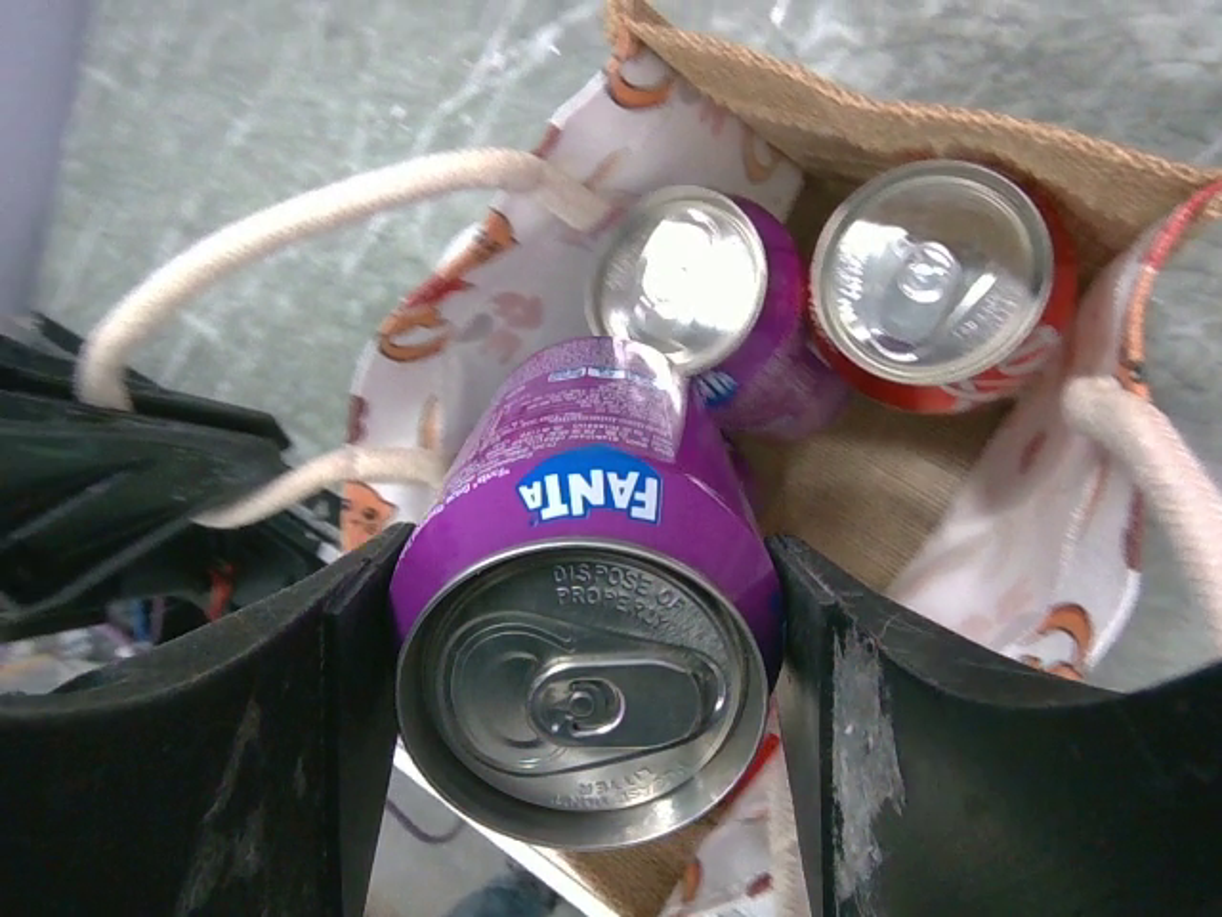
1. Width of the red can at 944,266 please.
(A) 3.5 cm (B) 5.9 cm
B
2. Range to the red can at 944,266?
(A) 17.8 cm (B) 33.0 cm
A
